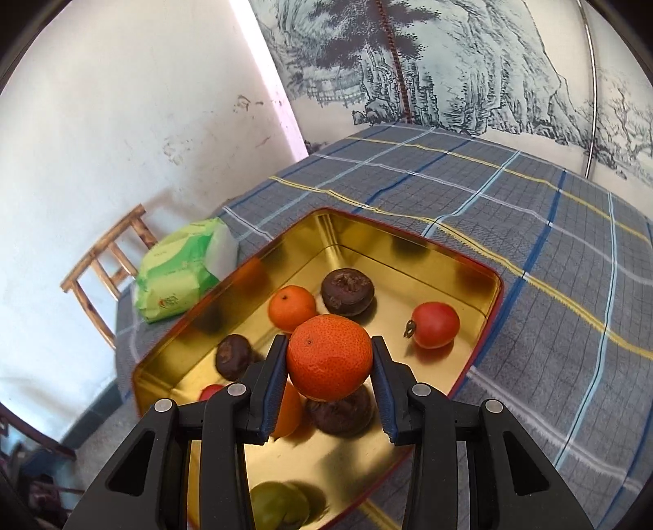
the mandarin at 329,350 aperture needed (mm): 36
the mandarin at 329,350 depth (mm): 99
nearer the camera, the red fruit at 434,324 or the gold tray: red fruit
